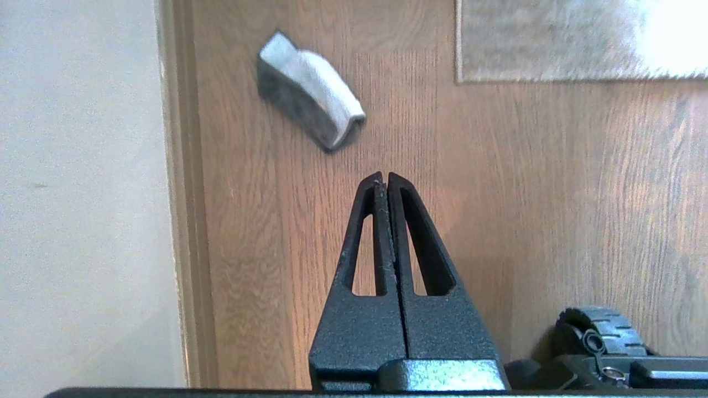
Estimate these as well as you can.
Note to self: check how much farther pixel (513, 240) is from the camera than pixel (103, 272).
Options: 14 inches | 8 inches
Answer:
8 inches
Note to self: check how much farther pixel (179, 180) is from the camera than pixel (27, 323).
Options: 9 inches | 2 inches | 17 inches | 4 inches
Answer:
9 inches
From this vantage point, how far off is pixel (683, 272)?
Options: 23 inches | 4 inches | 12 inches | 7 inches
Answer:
23 inches
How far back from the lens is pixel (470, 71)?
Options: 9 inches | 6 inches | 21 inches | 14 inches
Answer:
21 inches
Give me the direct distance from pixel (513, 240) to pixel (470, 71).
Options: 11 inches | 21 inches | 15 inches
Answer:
11 inches
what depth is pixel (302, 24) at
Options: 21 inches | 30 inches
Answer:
21 inches
